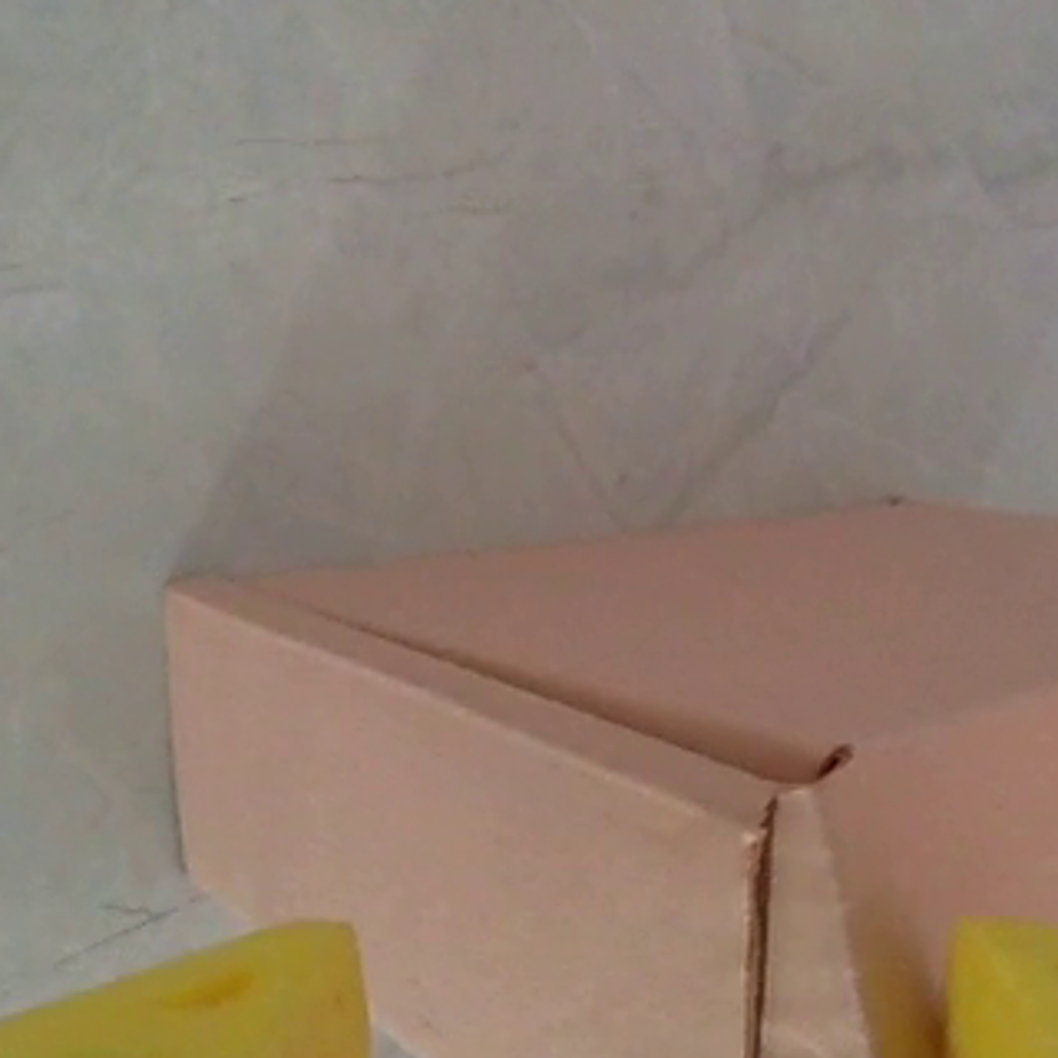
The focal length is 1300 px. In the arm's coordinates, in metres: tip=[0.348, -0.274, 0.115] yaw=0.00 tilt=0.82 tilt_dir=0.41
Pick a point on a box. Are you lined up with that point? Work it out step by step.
Box: pixel (593, 758)
Spot straight below the gripper: (650, 988)
Error right in the image ~ 0.005 m (measured in the arm's xy plane; from this camera angle, the point appears left of the landing spot)
Error up in the image ~ 0.013 m
Image right, in the arm's axes = (cos(yaw), sin(yaw)) = (cos(0.00), sin(0.00)) = (1.000, 0.000)
Image up, in the arm's axes = (-sin(yaw), cos(yaw)) = (0.000, 1.000)
Move = error right * image right + error up * image up = 0.005 * (1.000, 0.000) + 0.013 * (0.000, 1.000) = (0.005, 0.013) m
Target = tip + move = (0.348, -0.274) + (0.005, 0.013) = (0.353, -0.261) m
Length of the move = sqrt(0.005**2 + 0.013**2) = 0.014 m
Lined up (within 0.02 m)? 0.014 < 0.02, so yes
